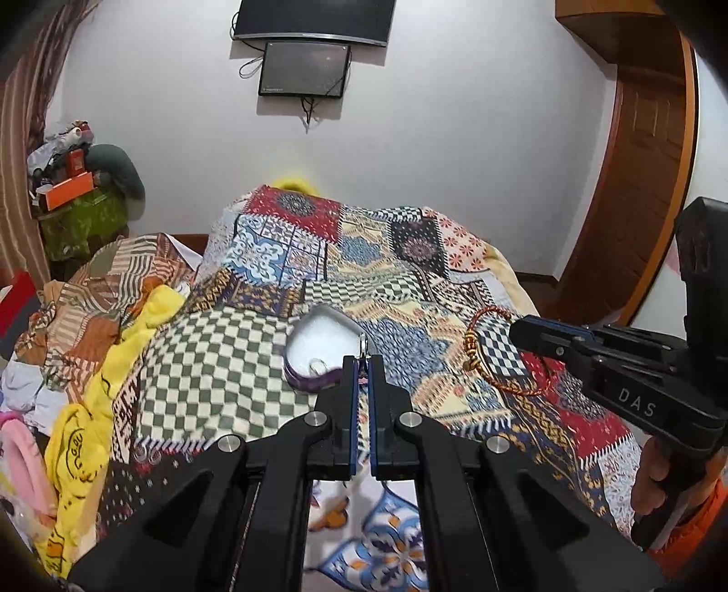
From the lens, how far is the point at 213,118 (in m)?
1.03

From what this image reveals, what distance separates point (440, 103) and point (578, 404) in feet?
4.72

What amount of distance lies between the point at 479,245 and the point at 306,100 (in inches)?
41.17

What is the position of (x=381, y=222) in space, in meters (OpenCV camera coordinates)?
(0.046, -0.203, 0.778)

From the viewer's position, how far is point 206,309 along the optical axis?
0.35 metres

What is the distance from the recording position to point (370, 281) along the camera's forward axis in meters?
0.52

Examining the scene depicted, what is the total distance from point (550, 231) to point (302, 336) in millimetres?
2097

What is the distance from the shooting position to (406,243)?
2.445ft

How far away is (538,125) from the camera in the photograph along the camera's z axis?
4.097 ft

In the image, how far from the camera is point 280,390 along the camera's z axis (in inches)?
10.66

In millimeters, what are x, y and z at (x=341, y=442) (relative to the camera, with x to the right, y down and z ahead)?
(-7, 43, 72)

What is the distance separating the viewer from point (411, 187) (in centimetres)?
143.8

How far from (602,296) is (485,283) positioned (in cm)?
148.1

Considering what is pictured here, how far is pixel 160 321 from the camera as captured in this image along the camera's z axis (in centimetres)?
38.9

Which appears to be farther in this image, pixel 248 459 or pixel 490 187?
pixel 490 187

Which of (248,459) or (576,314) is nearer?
(248,459)

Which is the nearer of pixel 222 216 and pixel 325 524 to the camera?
pixel 325 524
